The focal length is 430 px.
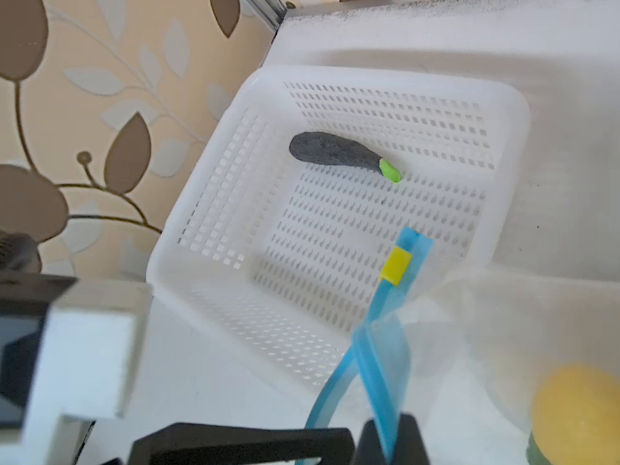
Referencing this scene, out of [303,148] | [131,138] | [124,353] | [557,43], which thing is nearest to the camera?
[124,353]

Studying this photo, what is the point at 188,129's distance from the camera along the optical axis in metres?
0.726

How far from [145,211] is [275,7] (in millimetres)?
388

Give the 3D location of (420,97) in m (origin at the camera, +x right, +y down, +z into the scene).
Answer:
(0.100, -0.114, 0.367)

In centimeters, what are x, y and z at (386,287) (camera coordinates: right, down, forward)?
(2.7, 1.7, 14.7)

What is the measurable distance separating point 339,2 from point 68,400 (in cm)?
67.5

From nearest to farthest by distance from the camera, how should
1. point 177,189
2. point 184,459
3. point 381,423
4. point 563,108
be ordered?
point 381,423 → point 184,459 → point 563,108 → point 177,189

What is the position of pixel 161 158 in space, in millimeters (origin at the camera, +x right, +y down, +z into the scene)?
(-219, -110, 706)

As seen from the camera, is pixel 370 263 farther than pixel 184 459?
Yes

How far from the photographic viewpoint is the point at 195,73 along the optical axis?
71.6 cm

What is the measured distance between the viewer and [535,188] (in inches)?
14.37

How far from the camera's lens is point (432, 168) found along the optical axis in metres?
0.434

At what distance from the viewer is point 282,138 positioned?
54.8cm

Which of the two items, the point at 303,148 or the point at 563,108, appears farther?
the point at 303,148

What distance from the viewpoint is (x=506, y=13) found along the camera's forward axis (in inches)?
17.64

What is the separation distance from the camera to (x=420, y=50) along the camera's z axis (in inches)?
20.15

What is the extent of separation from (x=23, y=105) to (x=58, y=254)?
18.1 centimetres

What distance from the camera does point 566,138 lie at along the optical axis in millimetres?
361

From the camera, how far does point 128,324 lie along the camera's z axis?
12.6 cm

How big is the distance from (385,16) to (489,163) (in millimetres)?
305

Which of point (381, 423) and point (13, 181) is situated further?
point (13, 181)

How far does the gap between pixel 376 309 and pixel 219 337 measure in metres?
0.285

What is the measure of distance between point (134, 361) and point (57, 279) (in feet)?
0.105
